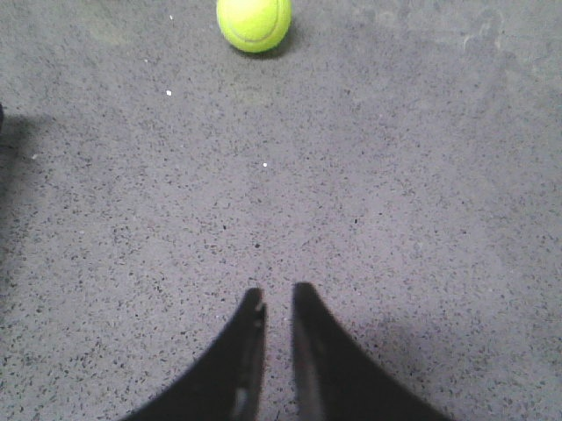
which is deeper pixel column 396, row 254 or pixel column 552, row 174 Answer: Pixel column 552, row 174.
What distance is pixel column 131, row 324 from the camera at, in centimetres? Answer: 26.2 cm.
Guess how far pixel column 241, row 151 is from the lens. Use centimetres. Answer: 34.4 cm.
